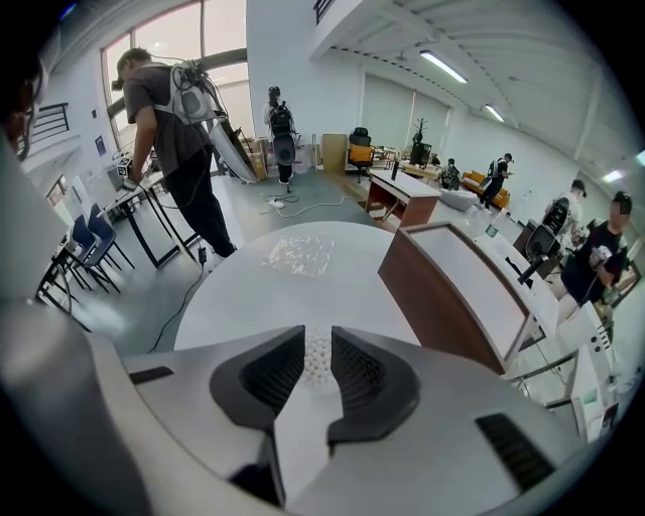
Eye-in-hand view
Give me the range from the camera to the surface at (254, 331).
Approx. 18.6 cm
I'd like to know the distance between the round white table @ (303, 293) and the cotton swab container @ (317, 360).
Approx. 9.8 cm
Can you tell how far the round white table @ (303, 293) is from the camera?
Approx. 23.0 cm
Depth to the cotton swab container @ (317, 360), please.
Approx. 16.4 cm
